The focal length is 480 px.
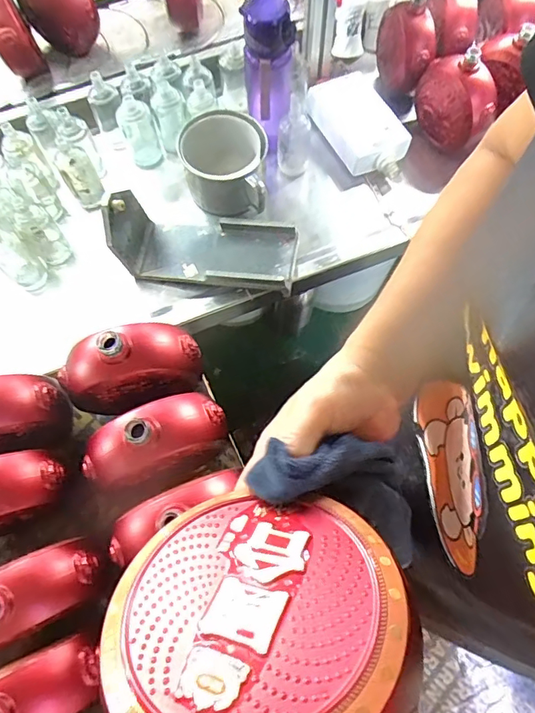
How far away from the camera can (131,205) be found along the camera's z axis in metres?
0.710

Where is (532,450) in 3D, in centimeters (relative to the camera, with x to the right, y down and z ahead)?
(11.1, 3.9, 20.2)

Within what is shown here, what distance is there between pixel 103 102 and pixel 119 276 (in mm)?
282

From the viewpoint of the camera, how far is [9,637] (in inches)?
15.42

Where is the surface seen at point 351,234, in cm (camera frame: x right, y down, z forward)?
(13.5, -19.7, 77.8)

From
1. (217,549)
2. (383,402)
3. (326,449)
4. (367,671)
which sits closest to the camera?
(367,671)

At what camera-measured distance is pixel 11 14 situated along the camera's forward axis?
0.801 m

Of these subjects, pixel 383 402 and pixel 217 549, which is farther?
pixel 383 402

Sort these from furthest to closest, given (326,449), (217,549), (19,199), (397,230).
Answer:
1. (397,230)
2. (19,199)
3. (326,449)
4. (217,549)

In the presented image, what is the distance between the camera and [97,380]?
0.460 m

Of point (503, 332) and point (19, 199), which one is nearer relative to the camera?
point (503, 332)

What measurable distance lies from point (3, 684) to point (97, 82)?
2.798 feet

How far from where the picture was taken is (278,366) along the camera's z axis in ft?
4.479

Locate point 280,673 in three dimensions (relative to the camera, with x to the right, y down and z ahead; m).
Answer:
(0.005, 0.119, 0.182)

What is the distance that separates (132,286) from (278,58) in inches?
15.44

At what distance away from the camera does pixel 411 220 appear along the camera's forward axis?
78.3 centimetres

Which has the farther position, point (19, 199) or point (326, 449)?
point (19, 199)

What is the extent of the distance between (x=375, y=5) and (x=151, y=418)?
0.883 meters

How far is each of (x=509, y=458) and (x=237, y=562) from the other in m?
0.136

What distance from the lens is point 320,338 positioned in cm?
142.1

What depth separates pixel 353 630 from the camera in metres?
0.191

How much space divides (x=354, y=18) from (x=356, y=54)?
0.195ft

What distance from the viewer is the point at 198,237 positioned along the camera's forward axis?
2.505 ft
